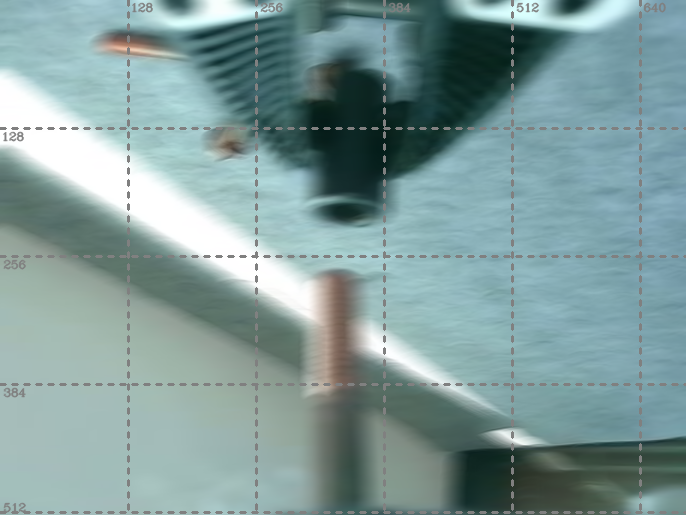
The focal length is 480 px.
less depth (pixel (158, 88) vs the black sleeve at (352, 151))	the black sleeve at (352, 151)
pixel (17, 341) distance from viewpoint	40.4 cm
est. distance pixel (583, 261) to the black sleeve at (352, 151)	27.0 cm
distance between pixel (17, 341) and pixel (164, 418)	14.6 cm
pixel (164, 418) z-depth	46.5 cm
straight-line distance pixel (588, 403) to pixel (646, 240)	27.8 cm
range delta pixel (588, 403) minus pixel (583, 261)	18.4 cm
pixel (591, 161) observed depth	26.2 cm
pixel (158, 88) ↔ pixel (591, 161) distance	24.2 cm
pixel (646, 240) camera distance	30.3 cm
